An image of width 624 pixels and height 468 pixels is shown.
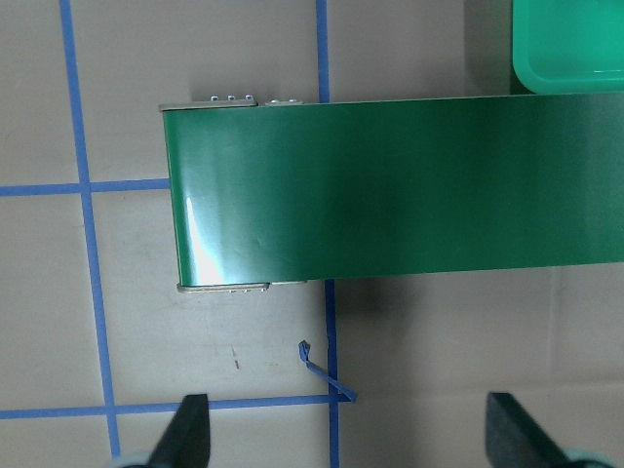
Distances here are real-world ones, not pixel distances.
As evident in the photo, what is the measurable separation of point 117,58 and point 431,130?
30.2 cm

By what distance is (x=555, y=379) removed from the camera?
1.630ft

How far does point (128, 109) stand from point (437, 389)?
1.419 feet

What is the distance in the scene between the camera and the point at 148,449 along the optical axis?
49.3 centimetres

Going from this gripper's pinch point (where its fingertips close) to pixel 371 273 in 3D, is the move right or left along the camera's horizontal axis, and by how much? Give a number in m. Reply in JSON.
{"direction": "right", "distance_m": 0.037}

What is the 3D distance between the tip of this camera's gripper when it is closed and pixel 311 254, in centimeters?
23.4

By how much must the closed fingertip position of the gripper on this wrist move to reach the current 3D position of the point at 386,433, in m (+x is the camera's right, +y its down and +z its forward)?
(0.066, 0.163, 0.339)

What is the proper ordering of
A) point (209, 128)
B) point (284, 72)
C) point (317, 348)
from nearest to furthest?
1. point (209, 128)
2. point (284, 72)
3. point (317, 348)

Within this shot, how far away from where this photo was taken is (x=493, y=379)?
1.621 ft

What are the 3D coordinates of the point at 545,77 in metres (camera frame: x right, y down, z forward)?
(0.225, -0.153, 0.442)

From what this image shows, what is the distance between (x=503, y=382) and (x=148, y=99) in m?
0.47

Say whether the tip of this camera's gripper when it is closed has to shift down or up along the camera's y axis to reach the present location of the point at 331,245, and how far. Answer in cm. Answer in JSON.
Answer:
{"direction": "up", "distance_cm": 4.8}

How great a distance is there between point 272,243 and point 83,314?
231 millimetres

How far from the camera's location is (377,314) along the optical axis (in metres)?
0.48

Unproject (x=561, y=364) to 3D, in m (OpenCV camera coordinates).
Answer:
(0.269, 0.144, 0.494)

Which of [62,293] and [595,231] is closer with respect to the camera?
[595,231]

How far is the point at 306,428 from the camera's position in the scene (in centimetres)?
49.6

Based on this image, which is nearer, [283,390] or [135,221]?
[135,221]

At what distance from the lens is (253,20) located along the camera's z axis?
42.9 cm

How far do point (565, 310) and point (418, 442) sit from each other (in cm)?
21.5

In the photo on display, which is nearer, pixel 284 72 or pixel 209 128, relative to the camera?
pixel 209 128

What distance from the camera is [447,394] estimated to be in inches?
19.49

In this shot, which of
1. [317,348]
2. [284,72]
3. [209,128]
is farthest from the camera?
[317,348]

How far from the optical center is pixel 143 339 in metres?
0.47

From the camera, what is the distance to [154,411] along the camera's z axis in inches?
19.16

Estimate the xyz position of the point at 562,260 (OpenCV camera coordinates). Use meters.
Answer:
(0.218, 0.024, 0.399)

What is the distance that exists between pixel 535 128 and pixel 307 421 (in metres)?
0.37
